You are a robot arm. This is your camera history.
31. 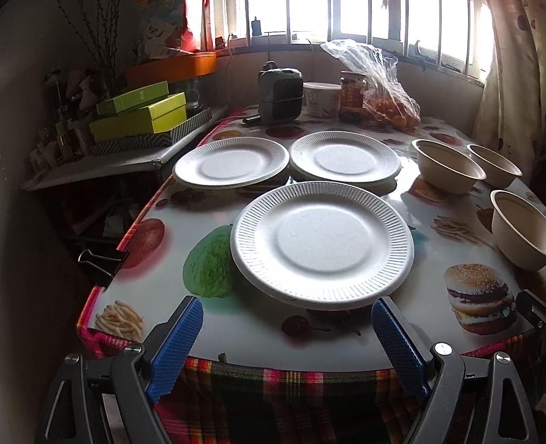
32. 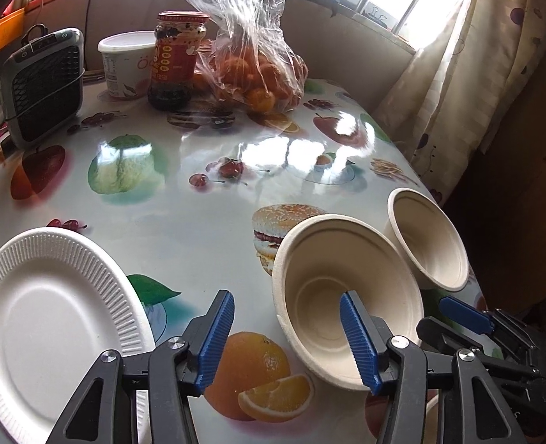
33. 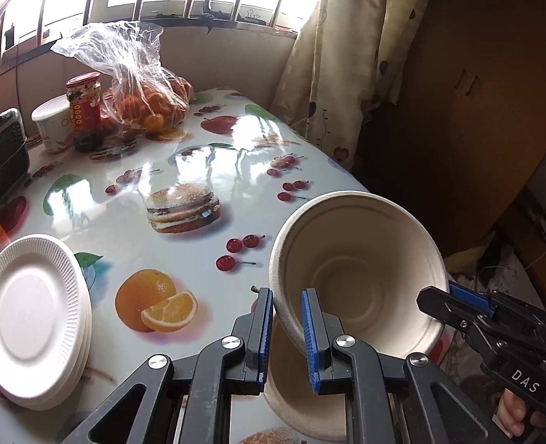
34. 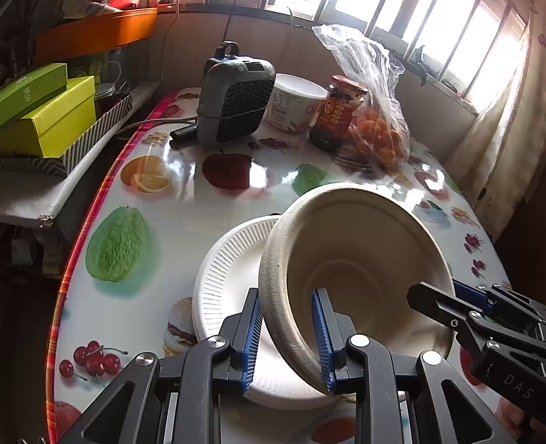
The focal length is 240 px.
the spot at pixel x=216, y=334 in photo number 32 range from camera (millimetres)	86
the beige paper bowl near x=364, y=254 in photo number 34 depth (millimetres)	165
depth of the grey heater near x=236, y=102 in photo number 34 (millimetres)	285
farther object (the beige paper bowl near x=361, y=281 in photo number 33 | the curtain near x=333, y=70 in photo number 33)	curtain
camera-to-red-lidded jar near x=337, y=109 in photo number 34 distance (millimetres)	358
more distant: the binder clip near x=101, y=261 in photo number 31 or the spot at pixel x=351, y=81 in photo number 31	spot at pixel x=351, y=81 in photo number 31
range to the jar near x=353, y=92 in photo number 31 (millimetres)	499
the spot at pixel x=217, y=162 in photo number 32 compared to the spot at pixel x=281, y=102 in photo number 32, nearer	spot at pixel x=217, y=162 in photo number 32
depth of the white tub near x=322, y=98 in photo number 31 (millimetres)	552
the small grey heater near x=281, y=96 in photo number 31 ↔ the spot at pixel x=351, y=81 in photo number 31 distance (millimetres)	179
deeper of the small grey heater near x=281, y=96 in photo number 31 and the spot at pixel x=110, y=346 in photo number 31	small grey heater near x=281, y=96 in photo number 31
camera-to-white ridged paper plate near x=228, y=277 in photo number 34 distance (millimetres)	196
